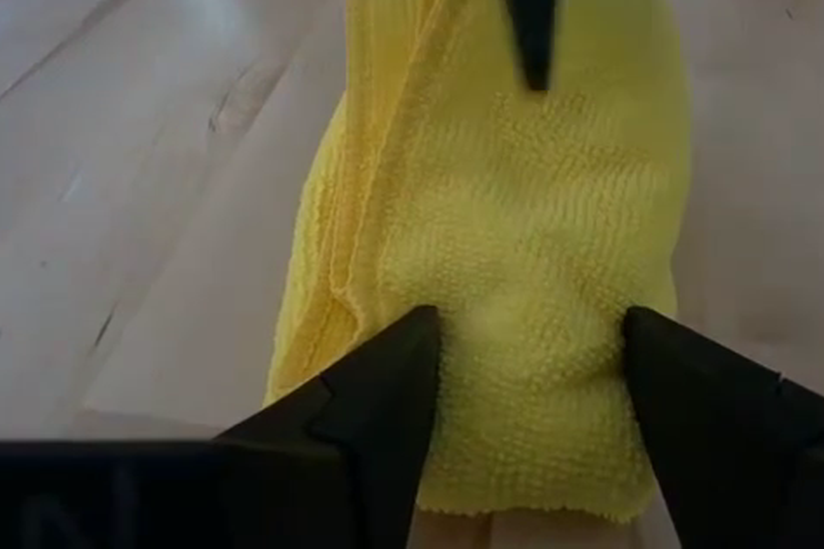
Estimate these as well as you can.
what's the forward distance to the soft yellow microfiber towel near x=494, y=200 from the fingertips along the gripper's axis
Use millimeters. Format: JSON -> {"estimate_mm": 10}
